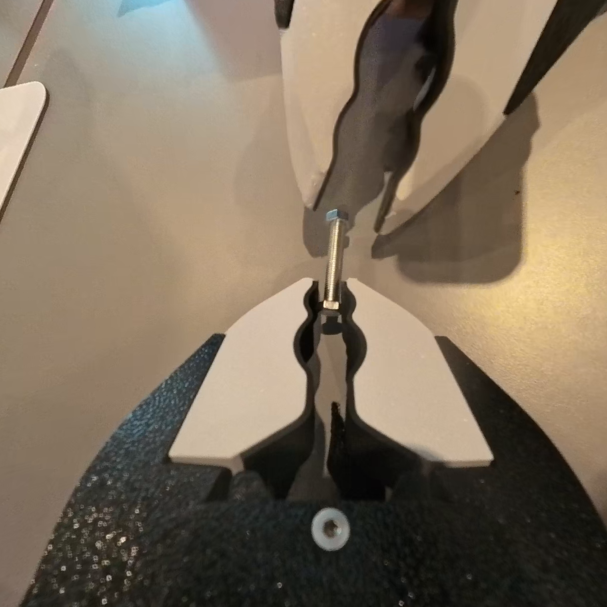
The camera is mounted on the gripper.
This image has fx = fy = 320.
The photo places the nut at (333, 215) at a depth of 5 inches.
The camera is separated from the beige table at (130, 254) by 8 inches.
From the viewpoint of this photo, the spot at (320, 100) is 4 inches away.
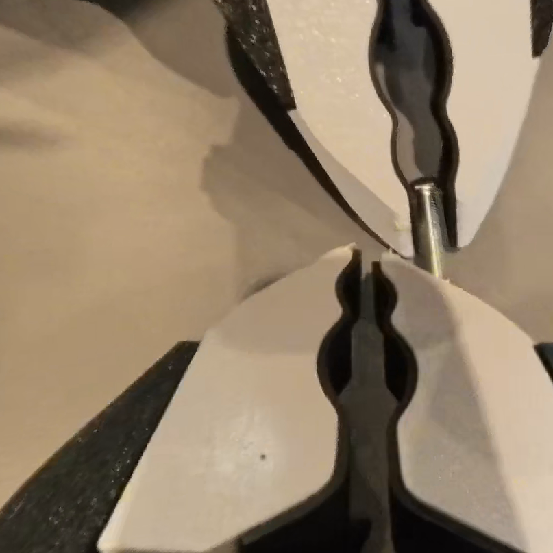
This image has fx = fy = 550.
The photo places the bolt at (427, 236) at a depth of 6 inches.
The camera is separated from the spot at (149, 202) by 7 inches.
From the viewpoint of this photo, the spot at (480, 90) is 5 inches away.
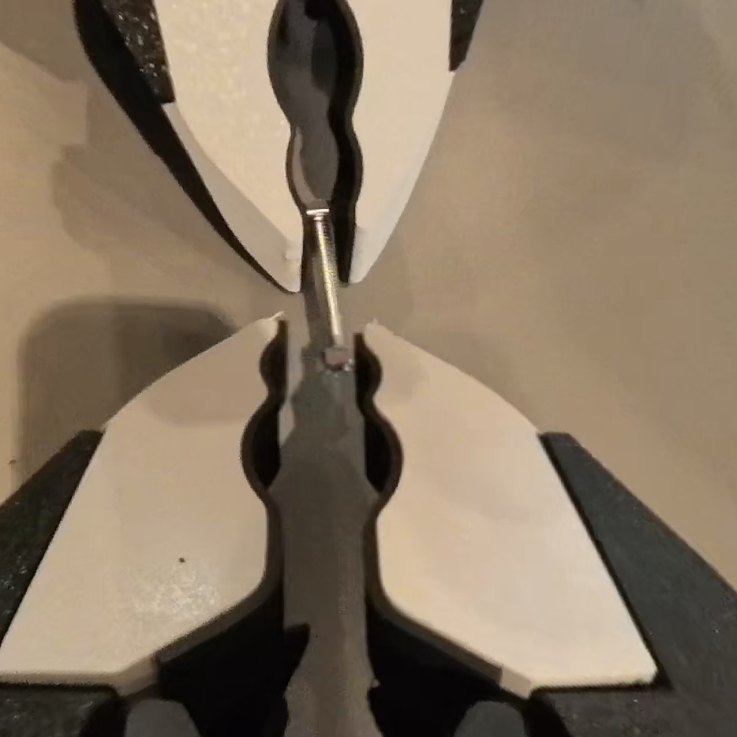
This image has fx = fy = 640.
The photo places the nut at (334, 354) at a depth of 6 inches.
The camera is separated from the bolt at (324, 278) by 6 inches.
From the viewpoint of this photo, the spot at (212, 287) is 6 inches away.
